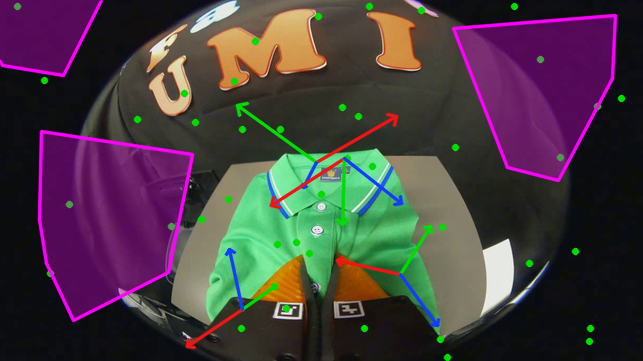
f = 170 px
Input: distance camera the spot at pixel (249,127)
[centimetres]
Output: 60.1 centimetres
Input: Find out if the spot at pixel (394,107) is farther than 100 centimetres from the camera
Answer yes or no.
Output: no
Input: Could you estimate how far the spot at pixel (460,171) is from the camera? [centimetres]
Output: 67.9 centimetres
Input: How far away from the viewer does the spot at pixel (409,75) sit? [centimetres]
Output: 40.5 centimetres
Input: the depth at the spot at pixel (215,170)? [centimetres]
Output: 78.9 centimetres
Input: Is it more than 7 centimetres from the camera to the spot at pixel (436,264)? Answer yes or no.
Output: yes
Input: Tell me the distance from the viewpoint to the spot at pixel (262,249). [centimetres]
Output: 14.3 centimetres
